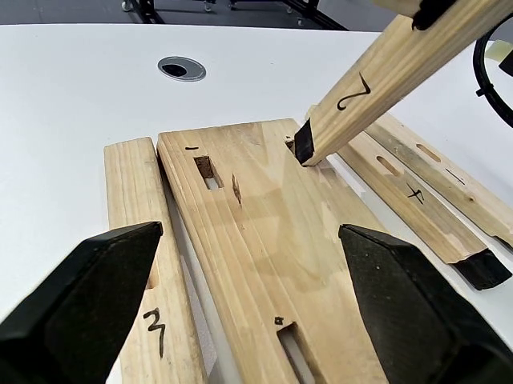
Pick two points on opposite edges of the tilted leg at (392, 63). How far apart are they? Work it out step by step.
True span: about 4.1 cm
Edge pixels: (374, 40), (412, 90)
Span in the image = sqrt((412 - 374)^2 + (90 - 40)^2) = 63 px
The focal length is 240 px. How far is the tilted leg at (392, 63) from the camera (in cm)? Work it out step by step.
Depth = focal length * true span / span in the image = 240 * 4.1 / 63 = 15.6 cm
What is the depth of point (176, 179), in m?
0.18
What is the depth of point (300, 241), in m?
0.17
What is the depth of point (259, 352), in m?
0.12
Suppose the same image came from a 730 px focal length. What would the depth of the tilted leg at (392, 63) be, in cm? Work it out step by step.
Depth = focal length * true span / span in the image = 730 * 4.1 / 63 = 47.5 cm
